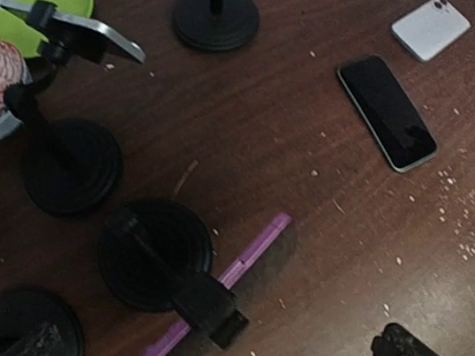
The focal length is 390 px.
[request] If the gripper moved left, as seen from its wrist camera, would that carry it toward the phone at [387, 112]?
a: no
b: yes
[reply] a
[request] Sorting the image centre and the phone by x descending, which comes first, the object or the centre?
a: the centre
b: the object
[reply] b
